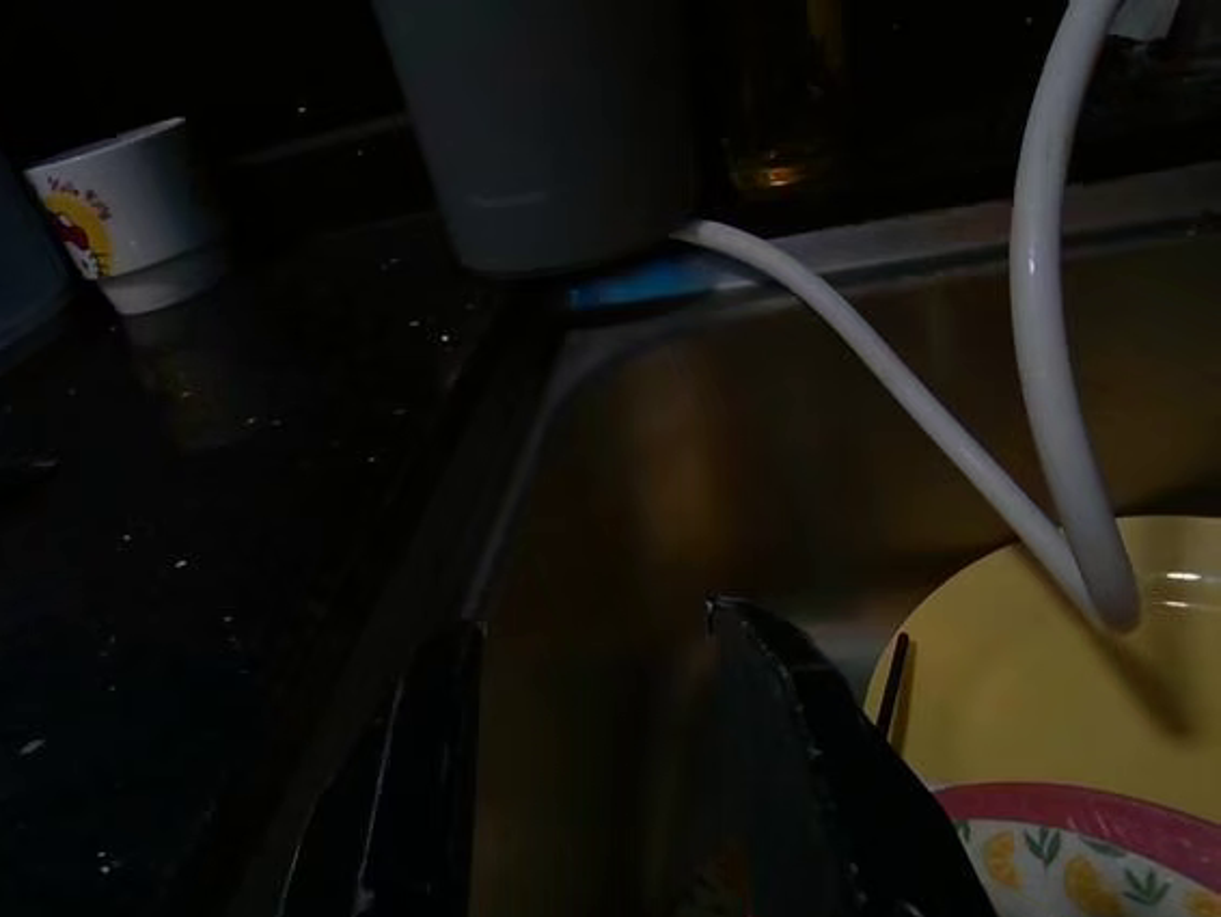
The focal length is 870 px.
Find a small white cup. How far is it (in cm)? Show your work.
Location: (126, 199)
Edge pixels: (66, 248), (206, 196)
Size in the image = √((206 − 66)² + (248 − 196)²) = 149 px
Actual size ≈ 7.8 cm
Distance from the camera = focal length × actual size ÷ size in the image = 870 × 7.8 ÷ 149 = 45.5 cm
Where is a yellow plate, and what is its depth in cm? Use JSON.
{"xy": [1017, 691], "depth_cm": 36.1}
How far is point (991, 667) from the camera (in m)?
0.372
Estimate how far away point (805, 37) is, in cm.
35.0
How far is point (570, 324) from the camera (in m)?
0.377
